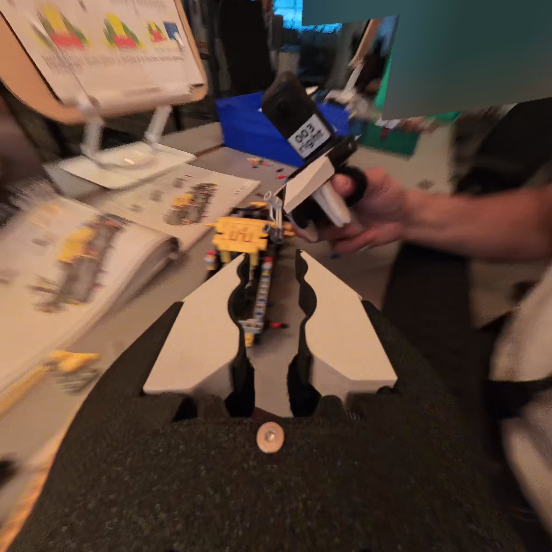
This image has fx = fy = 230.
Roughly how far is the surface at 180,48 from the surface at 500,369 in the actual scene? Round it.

About 72 centimetres apart.

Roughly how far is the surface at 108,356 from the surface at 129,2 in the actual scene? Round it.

About 54 centimetres apart.

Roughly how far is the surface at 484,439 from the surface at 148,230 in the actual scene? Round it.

About 39 centimetres apart.

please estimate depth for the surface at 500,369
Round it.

It's about 26 centimetres away.

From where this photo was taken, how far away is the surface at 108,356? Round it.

Somewhere near 21 centimetres.

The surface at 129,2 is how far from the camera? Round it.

Depth: 37 centimetres.

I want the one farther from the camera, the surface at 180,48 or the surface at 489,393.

I'd go with the surface at 180,48.

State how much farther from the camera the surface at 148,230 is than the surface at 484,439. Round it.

It's 11 centimetres farther away.

